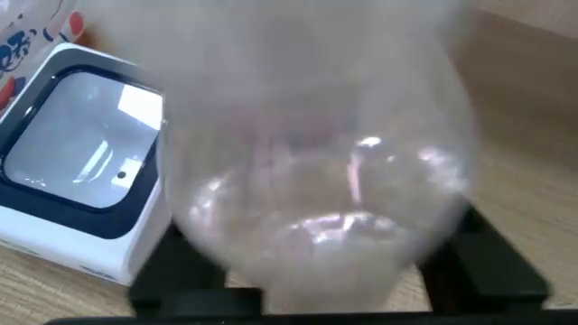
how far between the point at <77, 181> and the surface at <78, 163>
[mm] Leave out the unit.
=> 9
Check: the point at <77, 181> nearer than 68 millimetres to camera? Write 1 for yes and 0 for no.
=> 0
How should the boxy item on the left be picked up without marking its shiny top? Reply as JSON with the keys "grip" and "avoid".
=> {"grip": "hold it by its white outer sides", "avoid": "touching or pressing on the glossy top panel"}
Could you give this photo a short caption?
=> Blurry close-up above a wood-look surface
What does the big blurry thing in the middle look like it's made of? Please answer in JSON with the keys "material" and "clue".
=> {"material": "probably clear or translucent plastic", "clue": "it is see-through in places and has bright, shiny highlights"}
